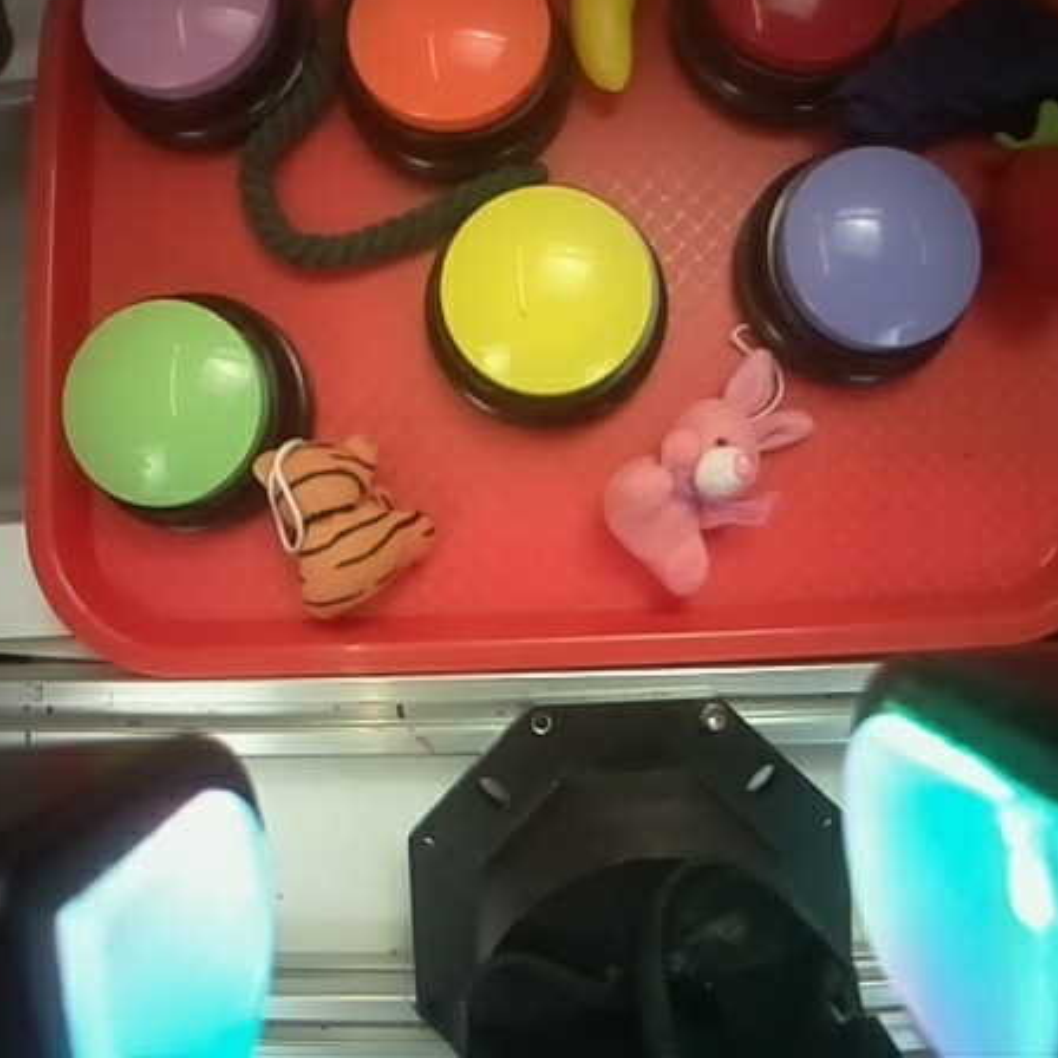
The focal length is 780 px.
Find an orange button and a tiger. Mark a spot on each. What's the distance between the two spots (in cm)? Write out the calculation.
Orange button: pixel (449, 41), depth ≈ 26.1 cm
Tiger: pixel (345, 532), depth ≈ 25.4 cm
Gap in the image plane ≈ 17.1 cm
Depth gap = 26.1 - 25.4 = 0.7 cm
Distance = sqrt(gap in the image plane^2 + depth gap^2) = sqrt(17.1^2 + 0.7^2) = 17.1 cm
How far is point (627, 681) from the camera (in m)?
0.284
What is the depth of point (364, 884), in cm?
28.4
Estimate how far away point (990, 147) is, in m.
0.298
